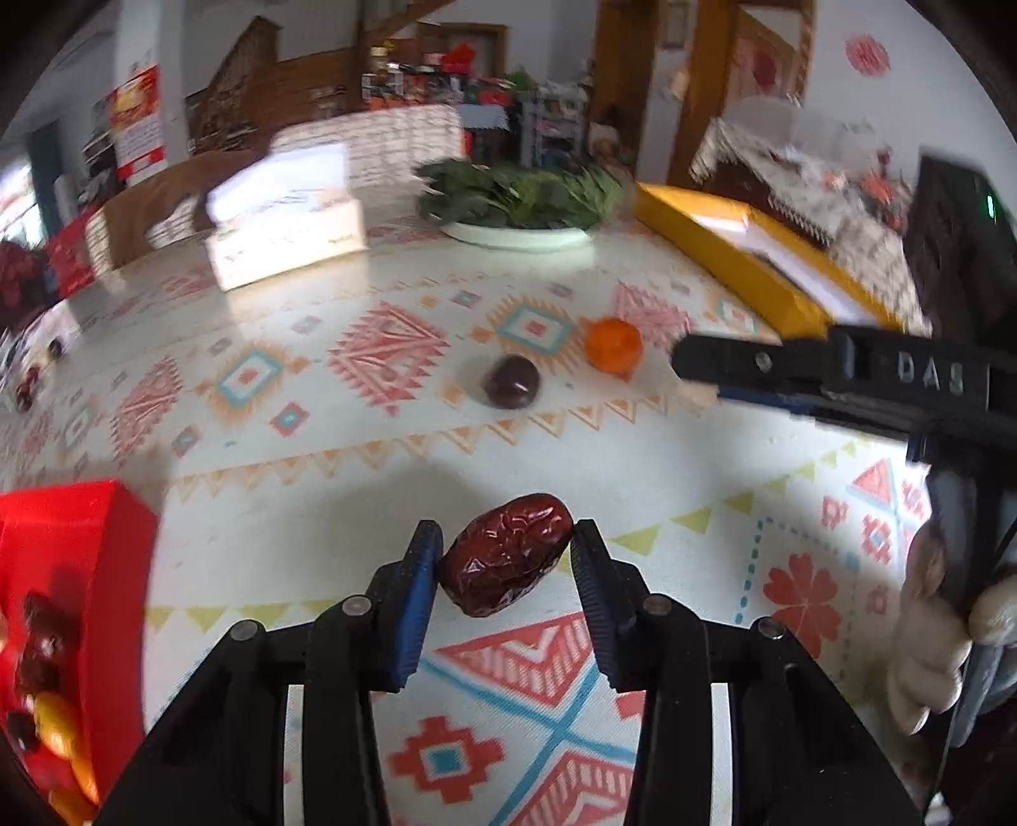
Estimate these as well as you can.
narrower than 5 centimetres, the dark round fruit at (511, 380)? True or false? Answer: true
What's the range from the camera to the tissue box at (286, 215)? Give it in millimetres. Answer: 255 millimetres
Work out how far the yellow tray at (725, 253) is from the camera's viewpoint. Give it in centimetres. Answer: 30.4 centimetres
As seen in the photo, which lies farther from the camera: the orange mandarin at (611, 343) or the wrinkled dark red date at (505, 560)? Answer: the orange mandarin
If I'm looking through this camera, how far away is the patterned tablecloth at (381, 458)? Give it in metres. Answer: 0.170 metres
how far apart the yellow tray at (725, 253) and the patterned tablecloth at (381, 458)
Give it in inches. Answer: 13.6 inches
